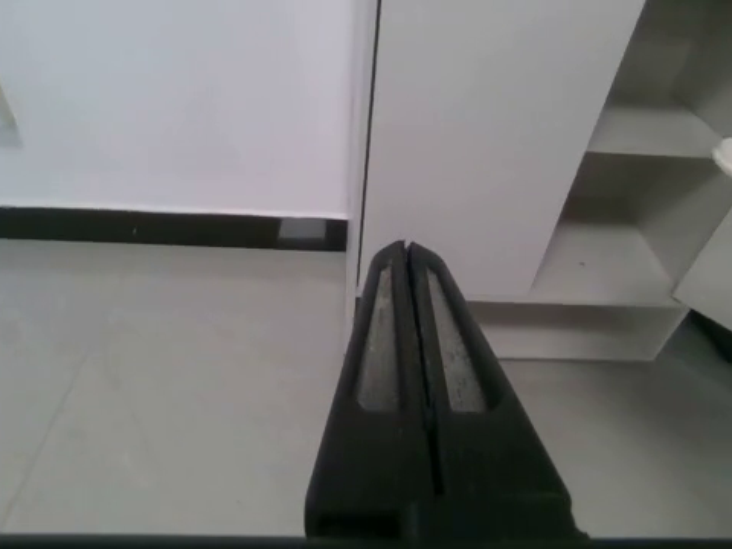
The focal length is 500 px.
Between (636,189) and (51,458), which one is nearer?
(51,458)

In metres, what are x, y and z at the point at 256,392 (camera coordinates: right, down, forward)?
(-0.159, 0.172, 0.720)

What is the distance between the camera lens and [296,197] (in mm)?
884

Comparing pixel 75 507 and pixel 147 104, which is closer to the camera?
pixel 75 507

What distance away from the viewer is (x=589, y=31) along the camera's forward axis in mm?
473

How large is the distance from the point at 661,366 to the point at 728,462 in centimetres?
17.0

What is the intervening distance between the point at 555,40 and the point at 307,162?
0.463 metres

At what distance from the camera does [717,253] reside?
2.163 feet

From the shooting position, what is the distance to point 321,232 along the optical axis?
36.28 inches

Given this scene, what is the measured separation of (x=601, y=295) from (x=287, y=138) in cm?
54.5

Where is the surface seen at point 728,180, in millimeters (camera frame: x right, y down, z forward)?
(467, -121, 636)

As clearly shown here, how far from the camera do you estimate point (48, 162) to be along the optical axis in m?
0.820

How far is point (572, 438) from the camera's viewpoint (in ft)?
2.345

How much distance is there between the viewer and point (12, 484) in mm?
596

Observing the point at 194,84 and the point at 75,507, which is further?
the point at 194,84

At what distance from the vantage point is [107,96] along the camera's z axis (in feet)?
2.488

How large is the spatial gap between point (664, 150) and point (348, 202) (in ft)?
1.578

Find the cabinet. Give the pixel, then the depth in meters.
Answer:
(491, 138), 0.538 meters
